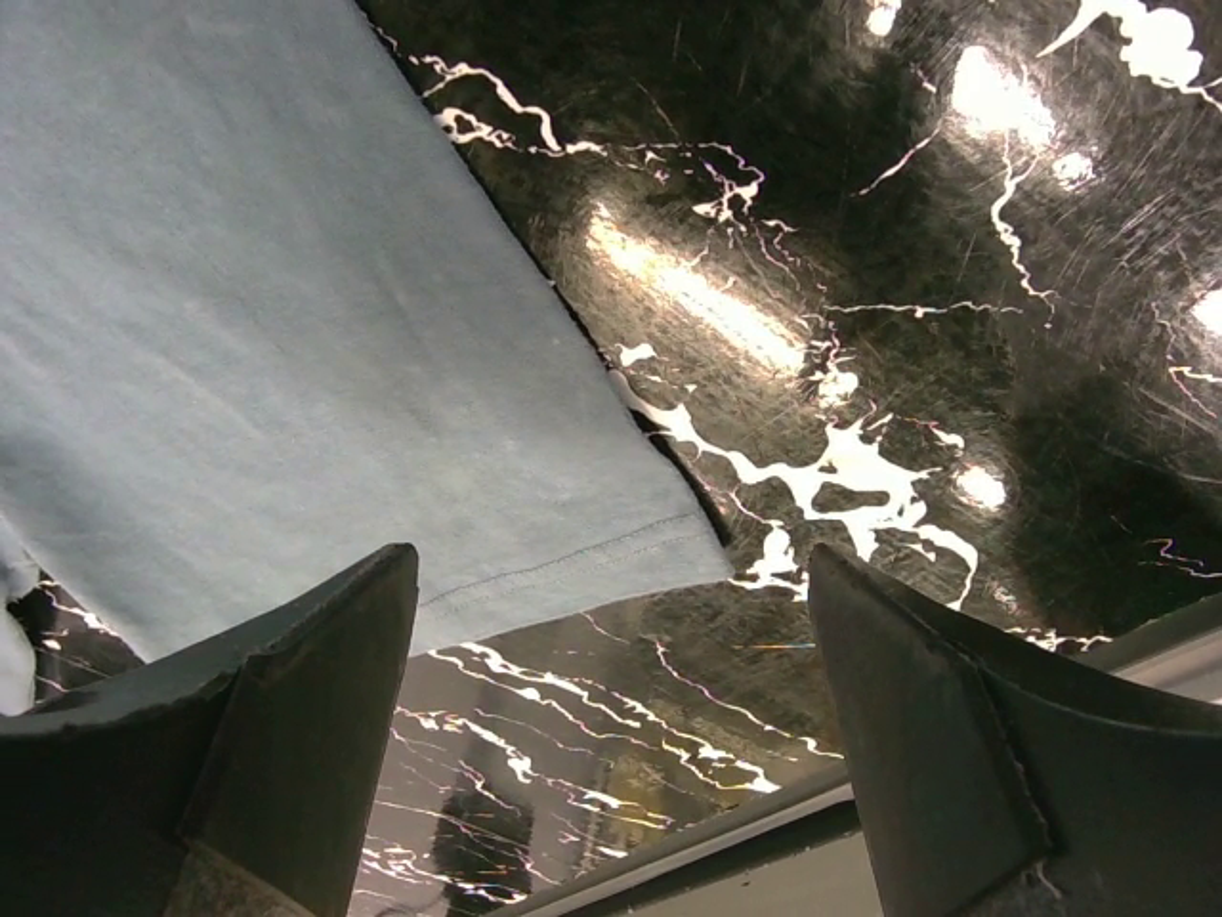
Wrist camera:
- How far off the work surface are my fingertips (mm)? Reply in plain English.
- The tips are 38 millimeters up.
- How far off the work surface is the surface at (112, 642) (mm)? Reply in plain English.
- Its height is 0 millimeters.
